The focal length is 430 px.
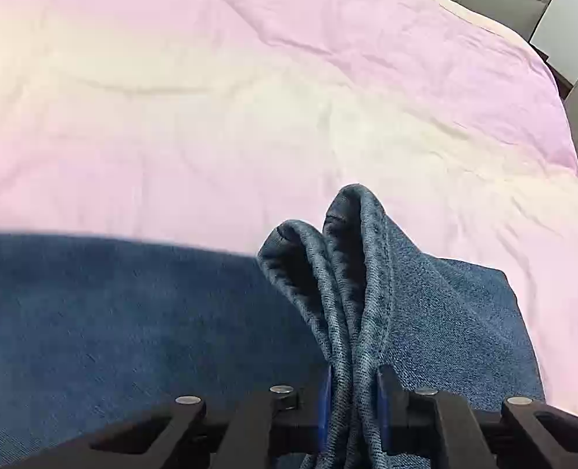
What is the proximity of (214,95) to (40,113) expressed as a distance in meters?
0.168

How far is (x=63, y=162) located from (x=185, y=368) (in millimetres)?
178

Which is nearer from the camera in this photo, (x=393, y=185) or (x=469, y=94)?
(x=393, y=185)

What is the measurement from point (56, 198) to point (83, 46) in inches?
8.51

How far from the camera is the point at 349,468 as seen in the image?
12.7 centimetres

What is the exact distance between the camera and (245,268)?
0.275 meters

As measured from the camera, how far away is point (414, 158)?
0.469 meters

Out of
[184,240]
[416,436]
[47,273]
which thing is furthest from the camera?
[184,240]

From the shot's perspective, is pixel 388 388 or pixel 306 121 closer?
pixel 388 388

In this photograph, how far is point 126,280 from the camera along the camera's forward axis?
0.236 meters

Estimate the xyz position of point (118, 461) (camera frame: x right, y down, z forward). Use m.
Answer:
(-0.032, 0.039, 0.065)

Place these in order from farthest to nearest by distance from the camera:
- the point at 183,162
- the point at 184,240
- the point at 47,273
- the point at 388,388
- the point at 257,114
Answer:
the point at 257,114, the point at 183,162, the point at 184,240, the point at 47,273, the point at 388,388

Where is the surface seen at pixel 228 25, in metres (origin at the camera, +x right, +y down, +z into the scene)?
(-0.088, -0.274, 0.519)

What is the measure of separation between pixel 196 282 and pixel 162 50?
0.297 meters

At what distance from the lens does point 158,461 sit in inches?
2.63

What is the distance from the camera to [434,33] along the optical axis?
0.681 m

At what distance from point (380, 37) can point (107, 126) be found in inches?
18.15

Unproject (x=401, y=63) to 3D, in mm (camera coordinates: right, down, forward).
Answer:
(162, -263, 604)

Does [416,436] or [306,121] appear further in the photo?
[306,121]

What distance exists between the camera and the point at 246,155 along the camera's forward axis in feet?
1.169

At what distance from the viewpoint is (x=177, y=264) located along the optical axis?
25.7 centimetres

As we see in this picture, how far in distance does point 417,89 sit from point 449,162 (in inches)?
5.91

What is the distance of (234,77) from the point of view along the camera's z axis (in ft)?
1.433
